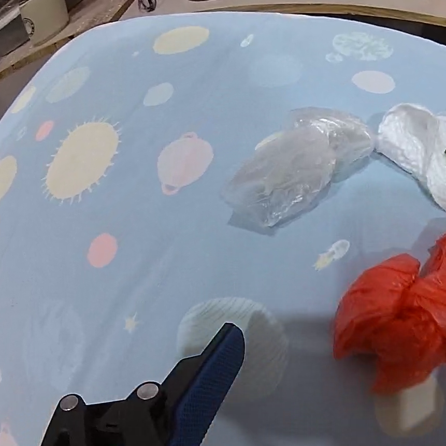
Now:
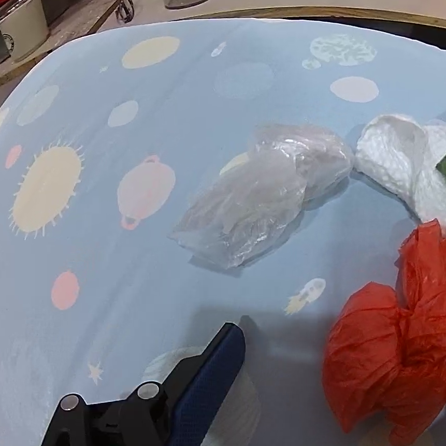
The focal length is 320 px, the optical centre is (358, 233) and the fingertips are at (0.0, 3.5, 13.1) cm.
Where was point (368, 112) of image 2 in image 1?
[386, 102]
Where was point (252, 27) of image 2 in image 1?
[278, 21]
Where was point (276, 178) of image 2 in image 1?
[313, 149]
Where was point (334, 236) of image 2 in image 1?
[357, 205]
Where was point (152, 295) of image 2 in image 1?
[191, 252]
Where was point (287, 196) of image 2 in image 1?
[321, 165]
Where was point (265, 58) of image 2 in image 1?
[292, 51]
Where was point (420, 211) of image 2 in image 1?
[432, 188]
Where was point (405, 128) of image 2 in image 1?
[420, 116]
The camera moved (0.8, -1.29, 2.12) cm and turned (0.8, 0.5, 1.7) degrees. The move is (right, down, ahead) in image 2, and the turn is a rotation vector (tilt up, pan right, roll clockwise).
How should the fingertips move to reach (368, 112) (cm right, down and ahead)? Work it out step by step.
Same point in image 1: (386, 102)
Lens distortion: too large to triangulate
Depth: about 18.1 cm
Right of the camera: about 0.6 cm
Down from the camera: about -7.2 cm
From the fingertips = (right, down, depth) - fingertips = (0.6, -7.2, 18.1) - (0.0, 3.5, 13.1) = (0.6, -10.7, 5.0) cm
Between the fingers? no
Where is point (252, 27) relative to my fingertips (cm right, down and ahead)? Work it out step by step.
Same point in image 1: (278, 21)
Lens distortion: too large to triangulate
Depth: about 21.5 cm
Right of the camera: about -8.8 cm
Down from the camera: about -17.1 cm
From the fingertips = (right, down, depth) - fingertips = (-8.8, -17.1, 21.5) - (0.0, 3.5, 13.1) = (-8.8, -20.6, 8.4) cm
Between the fingers? no
